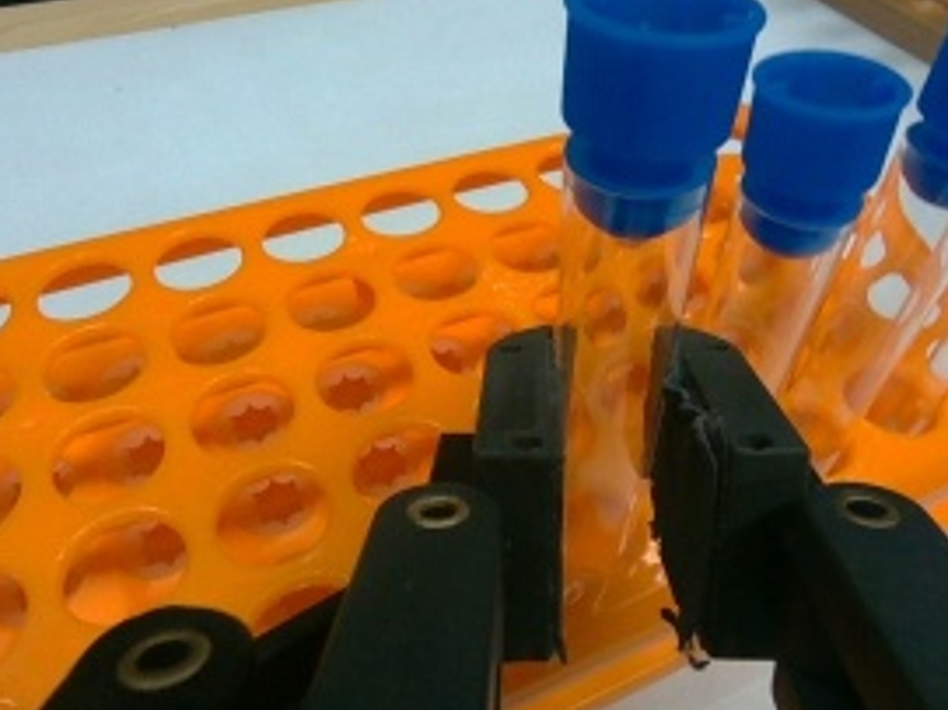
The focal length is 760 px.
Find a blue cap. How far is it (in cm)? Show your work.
Pixel: (662, 71)
Opposite edges: (563, 75), (730, 126)
Apparent size = sqrt((730 - 563)**2 + (126 - 75)**2) = 175 px
True size ~ 1.5 cm
Depth = focal length * true size / apparent size = 760 * 1.5 / 175 = 6.5 cm
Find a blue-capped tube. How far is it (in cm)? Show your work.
Pixel: (830, 96)
Opposite edges: (733, 339), (842, 55)
Apparent size = sqrt((842 - 733)**2 + (339 - 55)**2) = 304 px
True size ~ 3.4 cm
Depth = focal length * true size / apparent size = 760 * 3.4 / 304 = 8.5 cm
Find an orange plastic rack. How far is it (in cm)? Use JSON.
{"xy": [117, 421], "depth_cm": 13.5}
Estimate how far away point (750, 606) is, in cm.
8.2
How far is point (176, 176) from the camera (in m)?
0.262
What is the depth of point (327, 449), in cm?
13.2
